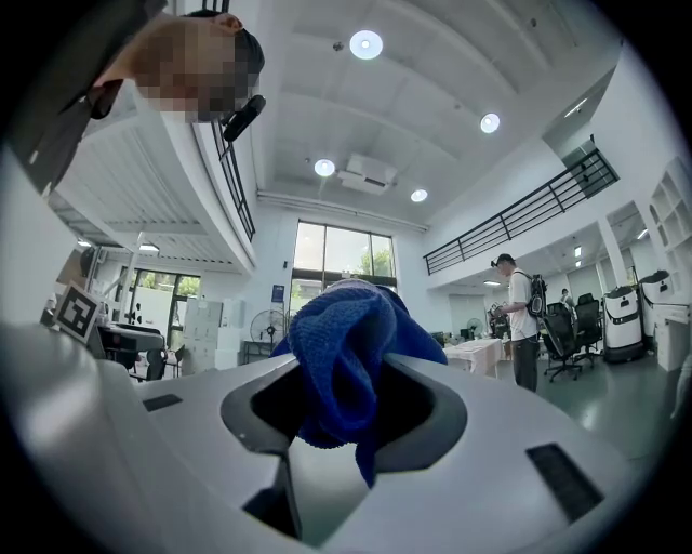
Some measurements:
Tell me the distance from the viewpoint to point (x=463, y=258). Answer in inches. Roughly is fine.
168 in.

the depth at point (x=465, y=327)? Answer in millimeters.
5574 mm.

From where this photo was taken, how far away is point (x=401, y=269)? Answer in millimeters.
5374 mm.

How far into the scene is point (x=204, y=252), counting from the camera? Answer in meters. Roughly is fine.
2.97 m.

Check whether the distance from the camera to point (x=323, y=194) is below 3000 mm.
No.

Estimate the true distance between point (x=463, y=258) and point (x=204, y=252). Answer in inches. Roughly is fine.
267 in.

